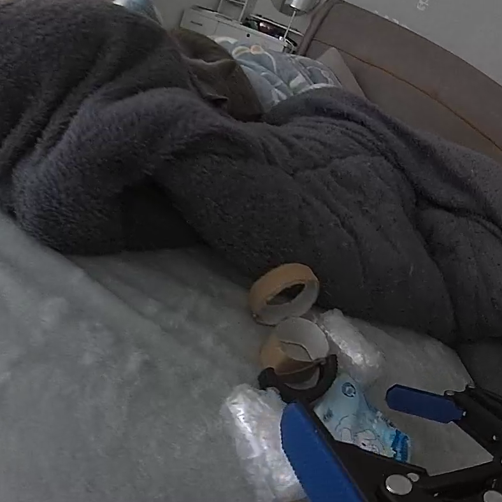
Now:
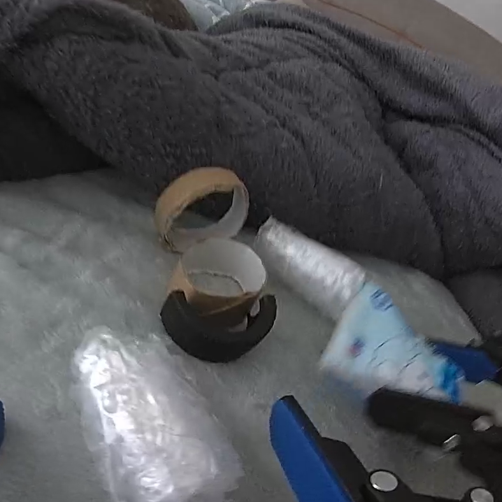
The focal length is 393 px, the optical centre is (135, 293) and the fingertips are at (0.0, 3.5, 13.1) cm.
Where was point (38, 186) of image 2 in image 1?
[153, 258]
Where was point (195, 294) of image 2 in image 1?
[285, 358]
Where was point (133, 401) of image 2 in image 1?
[270, 430]
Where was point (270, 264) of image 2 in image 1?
[329, 337]
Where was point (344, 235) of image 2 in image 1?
[379, 312]
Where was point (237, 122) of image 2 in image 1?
[313, 225]
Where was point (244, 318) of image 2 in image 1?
[313, 376]
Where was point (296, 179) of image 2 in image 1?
[350, 269]
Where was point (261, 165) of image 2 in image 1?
[327, 259]
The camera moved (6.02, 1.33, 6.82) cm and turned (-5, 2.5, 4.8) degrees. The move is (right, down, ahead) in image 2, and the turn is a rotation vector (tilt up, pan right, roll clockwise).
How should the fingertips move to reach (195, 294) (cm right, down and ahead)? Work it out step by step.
In image 1: (285, 358)
Lens distortion: too large to triangulate
Estimated depth ~ 16.2 cm
Right of the camera = (x - centre x) * depth / focal length = (195 - 135) * 16.2 / 393 = 2.5 cm
Down from the camera = (y - centre y) * depth / focal length = (294 - 293) * 16.2 / 393 = 0.0 cm
Offset = (right, down, depth) - fingertips = (2.5, 0.0, 16.2) - (0.0, 3.5, 13.1) = (2.5, -3.5, 3.1) cm
If I closed now, would that point be between the fingertips? no
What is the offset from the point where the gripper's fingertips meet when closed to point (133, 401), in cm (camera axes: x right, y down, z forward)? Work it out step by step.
In image 1: (270, 430)
Lens distortion: too large to triangulate
Estimated depth ~ 10.3 cm
Right of the camera = (x - centre x) * depth / focal length = (133 - 135) * 10.3 / 393 = -0.1 cm
Down from the camera = (y - centre y) * depth / focal length = (401 - 293) * 10.3 / 393 = 2.8 cm
Offset = (right, down, depth) - fingertips = (-0.1, 2.8, 10.3) - (0.0, 3.5, 13.1) = (-0.1, -0.7, -2.8) cm
If I closed now, would that point be between the fingertips? maybe
